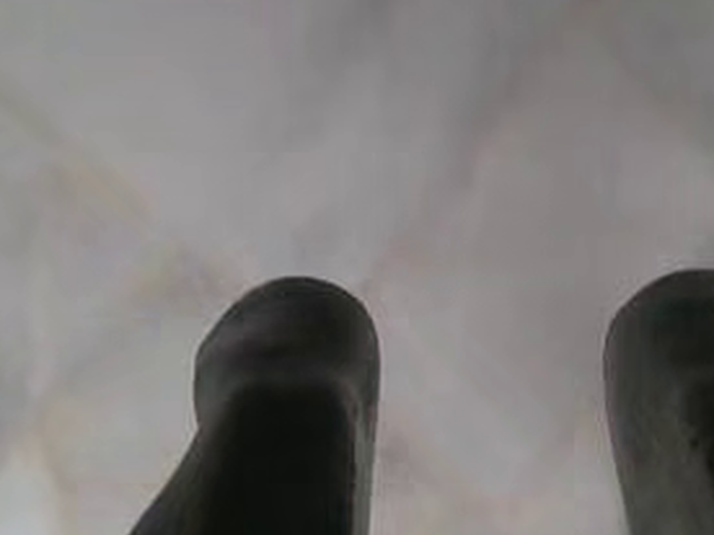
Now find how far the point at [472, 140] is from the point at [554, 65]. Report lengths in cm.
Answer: 6.3 cm
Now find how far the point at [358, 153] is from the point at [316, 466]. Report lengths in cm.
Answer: 53.8 cm
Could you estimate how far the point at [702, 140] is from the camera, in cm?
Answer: 59.4 cm
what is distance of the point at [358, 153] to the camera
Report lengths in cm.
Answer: 60.3 cm
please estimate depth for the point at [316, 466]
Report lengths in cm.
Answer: 7.0 cm
